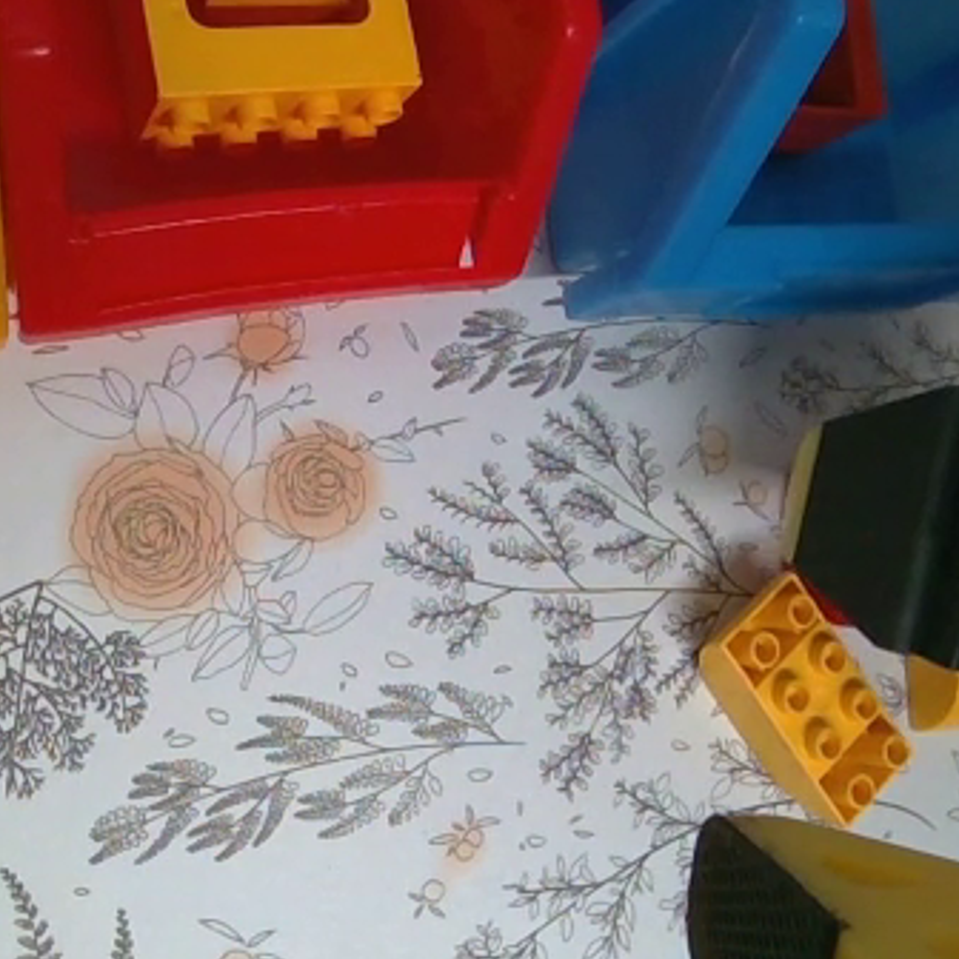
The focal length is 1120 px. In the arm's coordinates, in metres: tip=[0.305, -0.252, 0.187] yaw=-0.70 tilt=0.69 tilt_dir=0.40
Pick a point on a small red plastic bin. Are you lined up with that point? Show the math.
Small red plastic bin: pixel (124, 232)
Going straight down, the gripper lands at: (74, 724)
Error right in the image ≈ 0.002 m
Error up in the image ≈ 0.100 m
Image right, in the arm's axes = (cos(yaw), sin(yaw)) = (cos(-0.70), sin(-0.70)) = (0.765, -0.644)
Image up, in the arm's axes = (-sin(yaw), cos(yaw)) = (0.644, 0.765)
Move = error right × image right + error up × image up = 0.002 × (0.765, -0.644) + 0.100 × (0.644, 0.765) = (0.066, 0.075) m
Goal = tip + move = (0.305, -0.252) + (0.066, 0.075) = (0.371, -0.177) m
Length of the move = √(0.066² + 0.075²) = 0.100 m
Lined up (within 0.02 m)? 0.100 ≥ 0.02, so no
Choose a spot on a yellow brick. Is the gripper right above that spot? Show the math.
Yellow brick: pixel (777, 669)
Going straight down, the gripper lands at: (74, 724)
Error right in the image ≈ 0.180 m
Error up in the image ≈ 0.008 m
Image right, in the arm's axes = (cos(yaw), sin(yaw)) = (cos(-0.70), sin(-0.70)) = (0.765, -0.644)
Image up, in the arm's axes = (-sin(yaw), cos(yaw)) = (0.644, 0.765)
Move = error right × image right + error up × image up = 0.180 × (0.765, -0.644) + 0.008 × (0.644, 0.765) = (0.143, -0.110) m
Goal = tip + move = (0.305, -0.252) + (0.143, -0.110) = (0.448, -0.362) m
Length of the move = √(0.143² + (-0.110)²) = 0.180 m
Lined up (within 0.02 m)? 0.180 ≥ 0.02, so no
